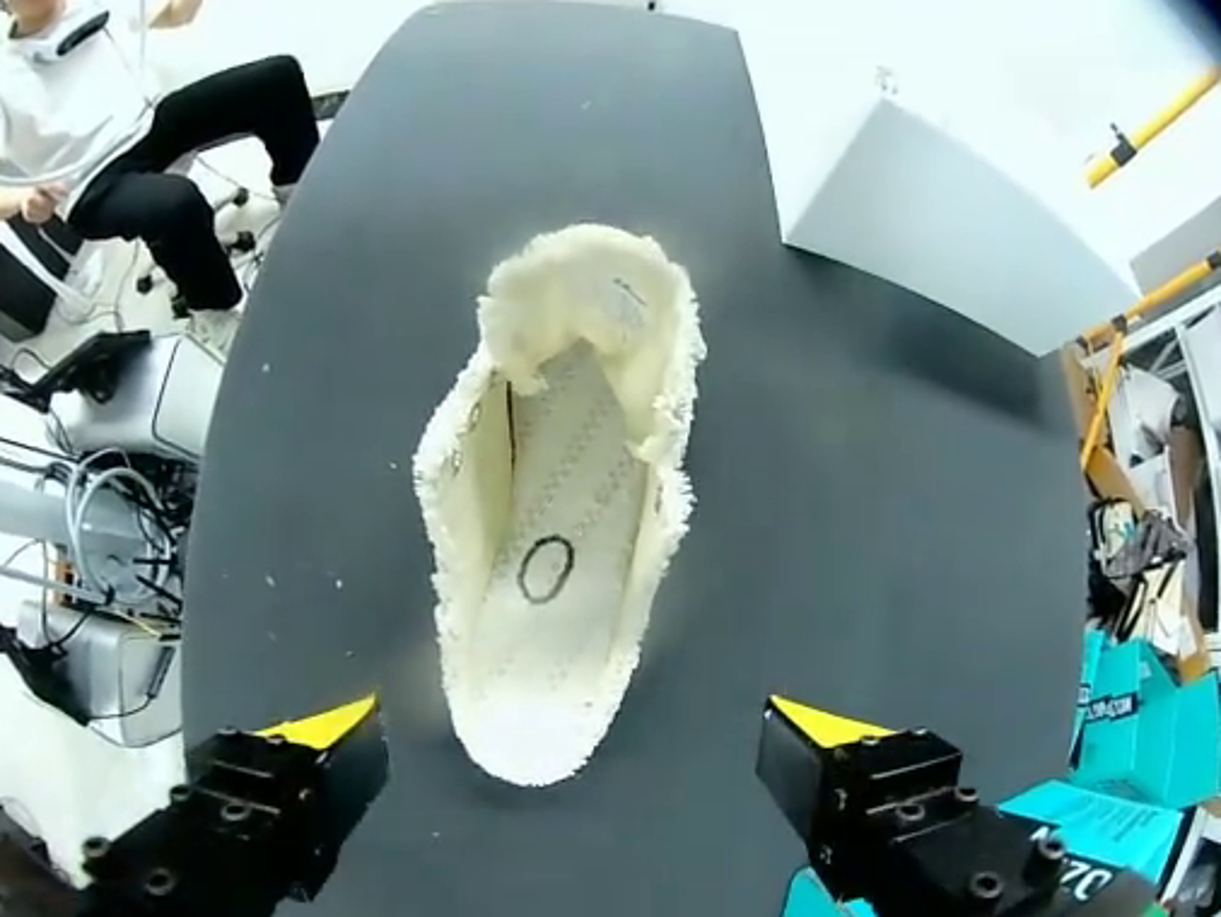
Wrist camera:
> Say the depth of the shoe @ [551, 481]. A rough figure will do.
0.24 m
> Quick check: width of the shoe @ [551, 481]? A rough figure will do.
0.08 m
